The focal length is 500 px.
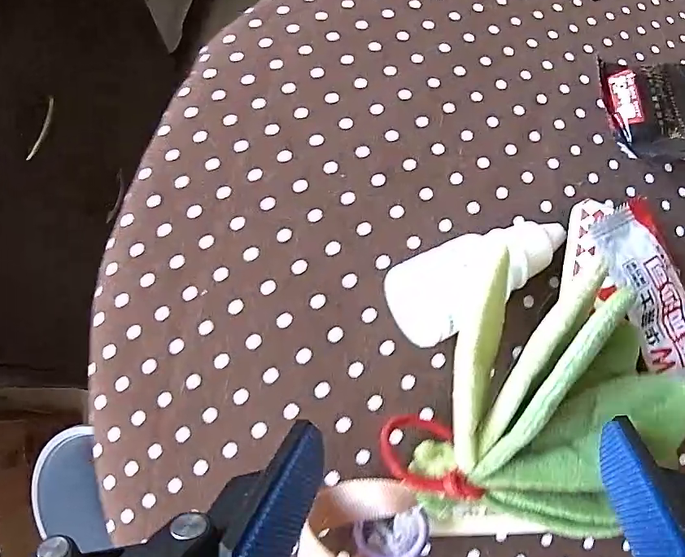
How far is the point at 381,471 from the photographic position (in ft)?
0.48

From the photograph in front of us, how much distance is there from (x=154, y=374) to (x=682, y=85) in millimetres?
224

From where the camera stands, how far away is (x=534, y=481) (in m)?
0.12

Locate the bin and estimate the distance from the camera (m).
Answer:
(62, 489), 0.633 m

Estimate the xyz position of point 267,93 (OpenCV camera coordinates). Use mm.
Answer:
(-29, -66, 171)

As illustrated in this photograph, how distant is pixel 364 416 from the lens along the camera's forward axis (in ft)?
0.49

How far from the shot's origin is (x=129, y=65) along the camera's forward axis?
2.328 feet

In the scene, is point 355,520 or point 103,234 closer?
point 355,520

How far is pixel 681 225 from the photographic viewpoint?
160mm

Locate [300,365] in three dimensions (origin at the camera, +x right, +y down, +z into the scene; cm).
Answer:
(-1.3, 2.6, 15.3)

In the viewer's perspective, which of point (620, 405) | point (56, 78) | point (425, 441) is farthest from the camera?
point (56, 78)

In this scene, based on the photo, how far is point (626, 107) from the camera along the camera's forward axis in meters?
0.15

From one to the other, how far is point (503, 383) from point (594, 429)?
0.121 ft

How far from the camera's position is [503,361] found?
0.15m

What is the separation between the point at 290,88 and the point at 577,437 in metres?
0.15

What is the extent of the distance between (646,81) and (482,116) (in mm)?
66

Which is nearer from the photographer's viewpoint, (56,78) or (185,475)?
(185,475)

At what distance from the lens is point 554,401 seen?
0.11 metres
